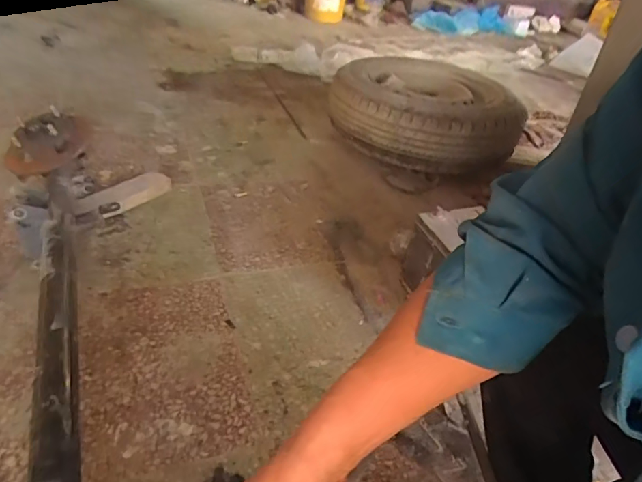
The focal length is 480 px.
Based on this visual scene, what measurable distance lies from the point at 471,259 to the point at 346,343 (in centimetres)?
57.9

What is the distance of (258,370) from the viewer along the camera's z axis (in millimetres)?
834

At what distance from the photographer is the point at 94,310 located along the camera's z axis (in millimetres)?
926

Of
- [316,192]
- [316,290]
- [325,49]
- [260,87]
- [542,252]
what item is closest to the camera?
[542,252]

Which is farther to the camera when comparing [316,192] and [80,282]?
[316,192]

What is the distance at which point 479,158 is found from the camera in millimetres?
1388

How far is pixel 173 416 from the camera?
75.0 cm

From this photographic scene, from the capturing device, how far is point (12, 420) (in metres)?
0.729

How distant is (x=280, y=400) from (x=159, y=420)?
19.1 cm

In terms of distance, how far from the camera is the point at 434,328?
0.360m

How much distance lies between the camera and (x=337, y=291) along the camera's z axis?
3.360 ft

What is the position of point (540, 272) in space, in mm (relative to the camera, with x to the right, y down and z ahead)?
(155, 22, 337)

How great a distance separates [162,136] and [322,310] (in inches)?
37.31

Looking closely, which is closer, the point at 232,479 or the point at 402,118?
the point at 232,479

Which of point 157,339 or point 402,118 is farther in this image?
point 402,118

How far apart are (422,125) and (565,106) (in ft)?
4.554

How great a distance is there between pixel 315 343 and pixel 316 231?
339 millimetres

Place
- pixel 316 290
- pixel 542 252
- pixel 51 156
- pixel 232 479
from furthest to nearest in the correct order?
pixel 51 156 > pixel 316 290 > pixel 232 479 > pixel 542 252

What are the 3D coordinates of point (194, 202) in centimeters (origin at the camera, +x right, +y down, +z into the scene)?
(-33.9, -10.3, 127.2)

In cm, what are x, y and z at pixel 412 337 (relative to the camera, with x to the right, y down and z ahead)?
(7.0, 7.4, 36.6)

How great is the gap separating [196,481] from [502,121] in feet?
3.854

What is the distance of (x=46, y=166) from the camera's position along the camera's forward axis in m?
1.149

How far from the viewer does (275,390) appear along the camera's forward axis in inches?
31.67
